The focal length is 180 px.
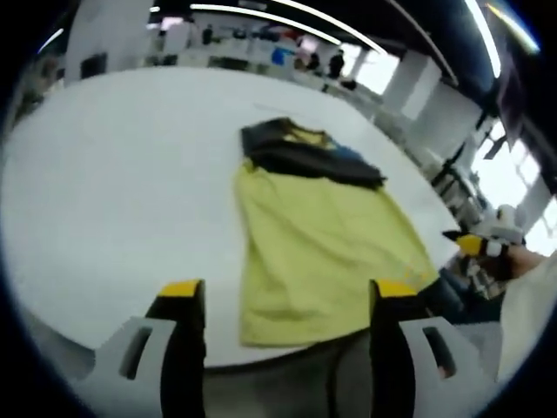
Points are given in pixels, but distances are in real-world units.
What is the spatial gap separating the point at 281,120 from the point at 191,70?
0.71m

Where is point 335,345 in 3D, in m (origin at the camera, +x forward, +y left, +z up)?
(0.148, -0.052, -0.149)

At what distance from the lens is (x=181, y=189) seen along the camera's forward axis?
0.714 ft

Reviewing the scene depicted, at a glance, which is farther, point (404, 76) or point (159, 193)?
point (404, 76)

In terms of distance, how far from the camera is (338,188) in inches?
12.89

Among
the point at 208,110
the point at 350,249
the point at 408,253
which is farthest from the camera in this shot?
the point at 208,110

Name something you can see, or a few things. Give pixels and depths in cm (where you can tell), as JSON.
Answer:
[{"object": "flat garment", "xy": [322, 239], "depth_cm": 23.3}, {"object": "table", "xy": [113, 174]}]

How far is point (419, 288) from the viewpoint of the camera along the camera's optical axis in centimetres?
22.9

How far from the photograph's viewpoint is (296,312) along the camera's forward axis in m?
0.16

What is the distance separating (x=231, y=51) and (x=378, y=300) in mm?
2545

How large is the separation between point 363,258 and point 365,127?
0.76 meters

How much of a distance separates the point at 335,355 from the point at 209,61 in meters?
2.57

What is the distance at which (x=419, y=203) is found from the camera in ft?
1.48

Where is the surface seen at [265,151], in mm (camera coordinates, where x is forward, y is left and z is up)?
(291, 32, 84)

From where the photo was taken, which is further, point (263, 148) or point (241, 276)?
point (263, 148)

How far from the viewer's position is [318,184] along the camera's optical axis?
12.34 inches

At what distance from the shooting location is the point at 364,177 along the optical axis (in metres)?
0.36

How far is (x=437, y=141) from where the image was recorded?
3.43m
